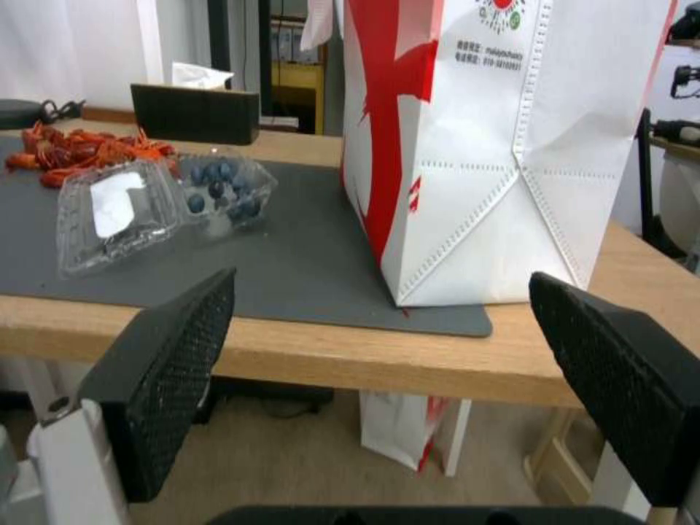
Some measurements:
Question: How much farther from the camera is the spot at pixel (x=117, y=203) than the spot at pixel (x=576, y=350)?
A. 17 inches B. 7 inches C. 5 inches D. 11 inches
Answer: D. 11 inches

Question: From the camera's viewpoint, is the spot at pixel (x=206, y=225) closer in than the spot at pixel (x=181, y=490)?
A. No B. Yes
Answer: B. Yes

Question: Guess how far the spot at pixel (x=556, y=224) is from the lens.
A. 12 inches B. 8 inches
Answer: A. 12 inches

